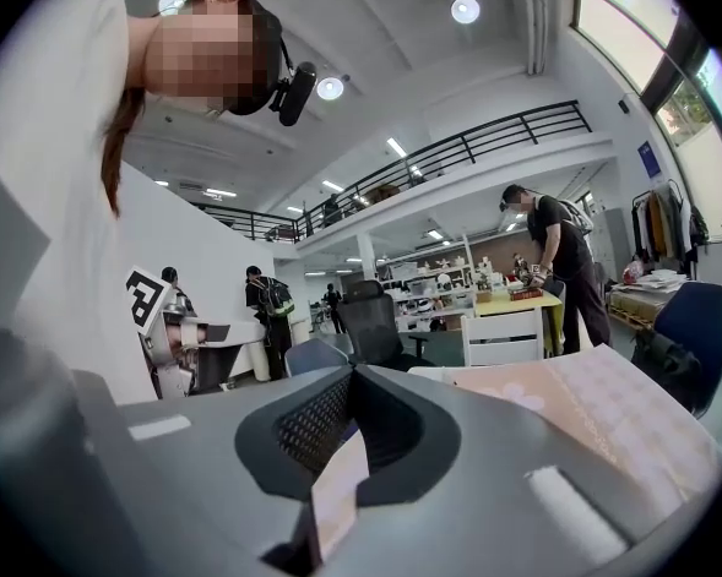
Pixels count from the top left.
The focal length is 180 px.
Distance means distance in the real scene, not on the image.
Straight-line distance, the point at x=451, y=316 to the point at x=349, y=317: 2.77 metres.
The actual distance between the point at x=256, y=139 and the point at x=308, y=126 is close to 1.56 metres.
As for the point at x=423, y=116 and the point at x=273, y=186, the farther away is the point at x=273, y=186.
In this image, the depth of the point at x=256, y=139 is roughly 3.93 metres.
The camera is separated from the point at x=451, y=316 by 3.49 metres.
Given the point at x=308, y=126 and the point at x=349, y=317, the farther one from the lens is the point at x=308, y=126.
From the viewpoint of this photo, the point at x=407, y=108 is 3.13 metres away.
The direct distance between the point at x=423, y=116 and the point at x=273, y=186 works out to 5.42 metres.
